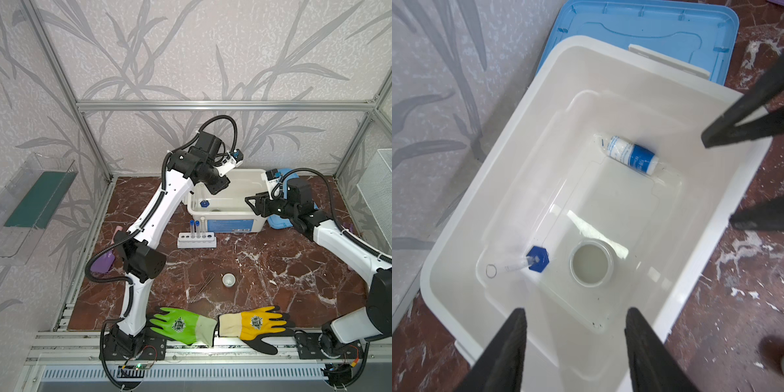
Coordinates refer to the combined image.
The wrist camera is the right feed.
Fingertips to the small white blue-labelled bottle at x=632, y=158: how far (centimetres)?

roughly 30cm

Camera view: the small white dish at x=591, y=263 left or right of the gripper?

right

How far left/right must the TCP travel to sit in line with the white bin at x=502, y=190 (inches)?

left by 4in

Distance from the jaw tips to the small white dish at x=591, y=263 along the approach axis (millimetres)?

roughly 200mm

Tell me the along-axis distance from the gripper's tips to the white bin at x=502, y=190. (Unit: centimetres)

roughly 19cm

